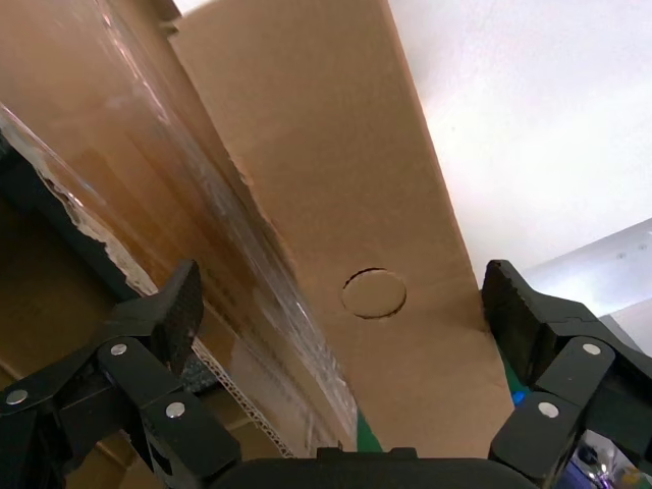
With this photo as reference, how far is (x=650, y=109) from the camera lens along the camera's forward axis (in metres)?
0.29

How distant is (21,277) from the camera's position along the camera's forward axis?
44.6 cm

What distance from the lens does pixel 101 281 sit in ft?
1.67

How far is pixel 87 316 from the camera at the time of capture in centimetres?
49.1

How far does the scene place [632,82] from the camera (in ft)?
0.93

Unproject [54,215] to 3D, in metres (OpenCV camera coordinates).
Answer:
(-0.296, -0.032, 0.469)

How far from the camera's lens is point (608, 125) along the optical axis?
29.7cm

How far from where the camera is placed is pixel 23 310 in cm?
44.1

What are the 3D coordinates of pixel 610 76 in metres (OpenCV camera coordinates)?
(0.177, -0.104, 0.283)

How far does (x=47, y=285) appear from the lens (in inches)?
18.28

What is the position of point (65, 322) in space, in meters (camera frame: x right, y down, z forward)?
(-0.286, 0.086, 0.472)

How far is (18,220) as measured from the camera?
1.483ft
